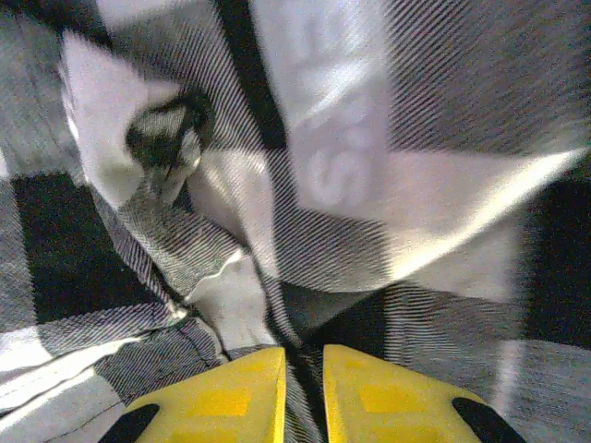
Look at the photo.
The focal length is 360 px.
Q1. If I drew a straight line from the spot at pixel (344,379) to the spot at pixel (178,176), how long would it be, in meters? Reply in plain English.
A1. approx 0.064 meters

Q2. As seen in the photo, which lies farther from the camera: the spot at pixel (178,399) or the spot at pixel (181,250)? Reply in plain English.
A2. Probably the spot at pixel (181,250).

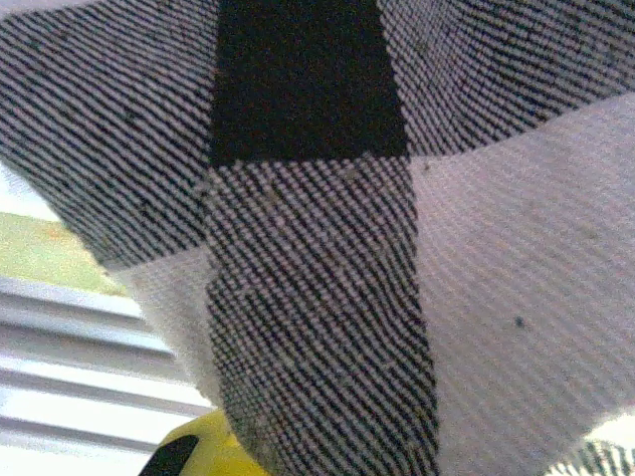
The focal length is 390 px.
Q3. If I drew a straight line from the spot at pixel (122,341) to the spot at pixel (191,207), how long would it be, in meters? Reply in plain English.
A3. approx 0.146 meters

Q4. As seen in the photo, which lies farther from the camera: the spot at pixel (62,346) or the spot at pixel (203,326)? Reply in plain English.
A4. Probably the spot at pixel (62,346).

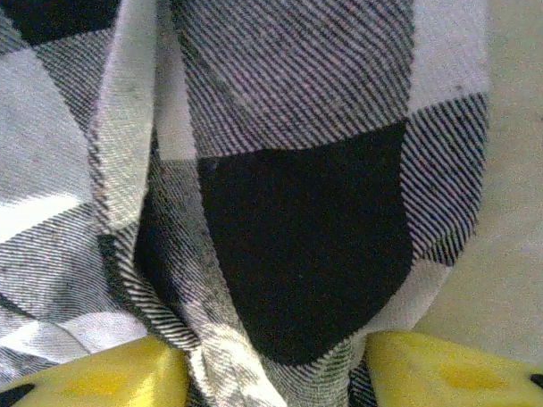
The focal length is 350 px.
Q5. If I drew a straight line from the spot at pixel (504,319) to the spot at pixel (93,70), how long would it be, in meters? Reply in plain English.
A5. approx 0.107 meters

